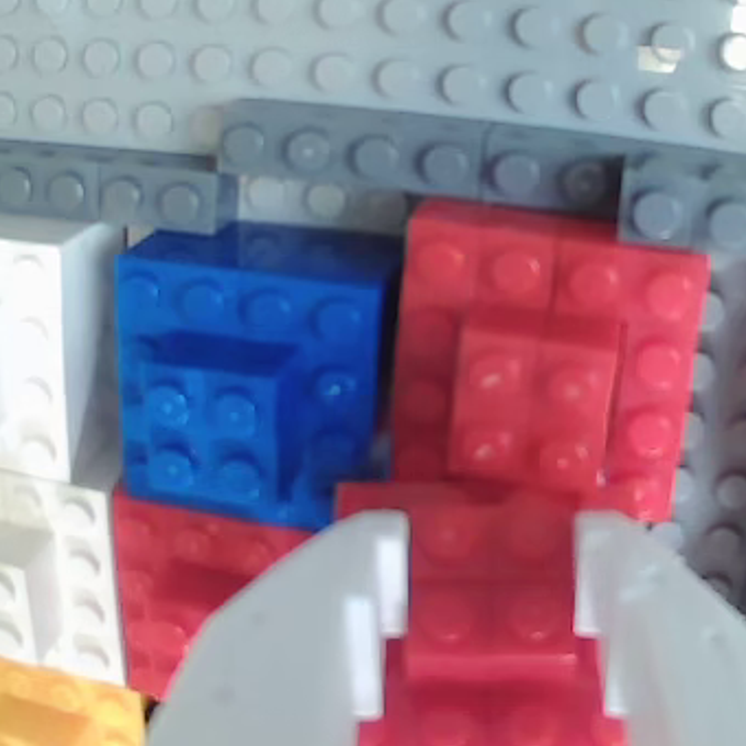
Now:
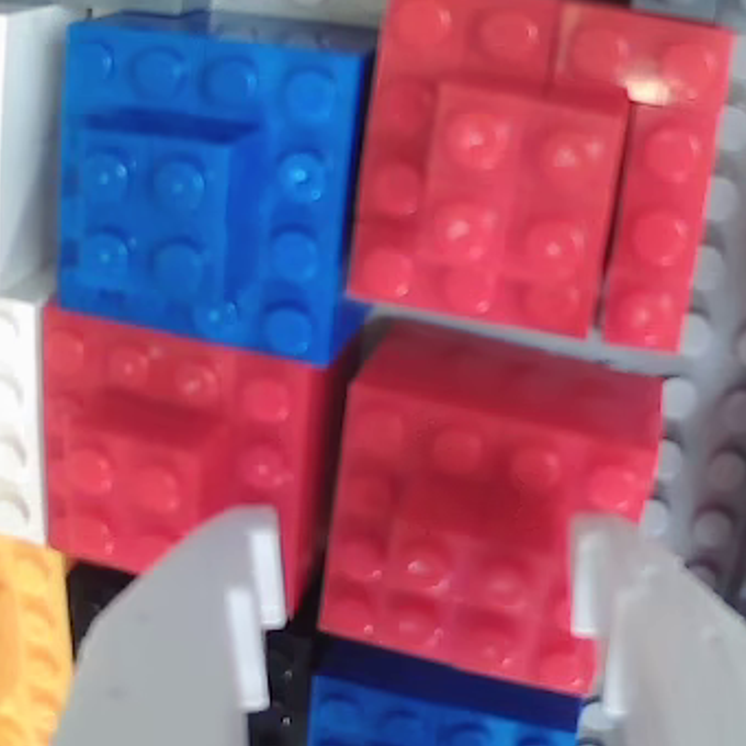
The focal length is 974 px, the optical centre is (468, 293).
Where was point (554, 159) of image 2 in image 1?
[561, 392]
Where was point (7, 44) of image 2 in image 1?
[62, 272]
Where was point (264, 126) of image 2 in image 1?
[301, 347]
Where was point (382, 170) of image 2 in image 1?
[410, 386]
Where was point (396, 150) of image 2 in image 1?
[421, 370]
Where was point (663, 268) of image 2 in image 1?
[654, 459]
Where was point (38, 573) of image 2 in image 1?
[119, 709]
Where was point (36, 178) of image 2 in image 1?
[93, 378]
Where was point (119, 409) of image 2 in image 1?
[190, 581]
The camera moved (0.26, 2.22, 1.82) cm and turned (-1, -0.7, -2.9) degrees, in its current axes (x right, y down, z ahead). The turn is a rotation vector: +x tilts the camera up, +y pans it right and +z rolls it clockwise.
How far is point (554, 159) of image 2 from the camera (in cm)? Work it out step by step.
Same point in image 1: (561, 392)
Lens distortion: small
With the camera's turn undone = (561, 392) rotated by (1, 0.7, 2.9) degrees = (568, 380)
Disparity in y = 380 - 159 = 221 px
Pixels from centre = 380 - 293 = 87 px
Depth = (focal length · move down - pixels from centre · move ahead) / disparity = (974 · 2.22 - 87 · 1.82) / 221 = (2162.28 - 158.34) / 221 = 2003.94 / 221 = 9.1 cm
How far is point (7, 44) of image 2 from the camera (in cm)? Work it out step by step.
Same point in image 1: (62, 272)
Lens distortion: too large to triangulate
Depth by eye ≈ 10.7 cm
